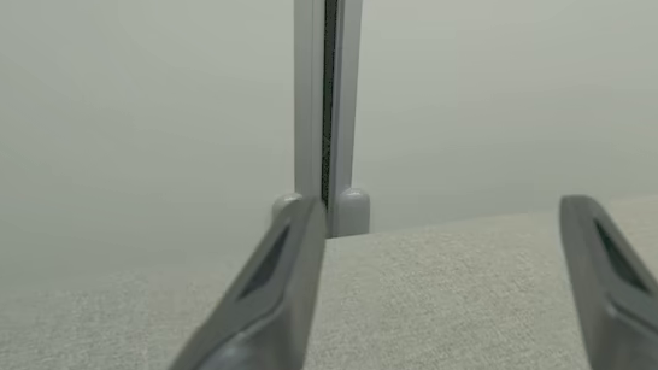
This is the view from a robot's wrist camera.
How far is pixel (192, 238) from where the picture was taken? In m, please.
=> 0.686m
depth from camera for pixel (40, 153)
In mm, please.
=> 607mm
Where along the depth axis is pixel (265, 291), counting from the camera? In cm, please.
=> 8.6cm
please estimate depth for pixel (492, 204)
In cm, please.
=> 76.3cm
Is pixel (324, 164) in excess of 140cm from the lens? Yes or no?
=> no
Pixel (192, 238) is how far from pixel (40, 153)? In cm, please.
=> 16.6cm
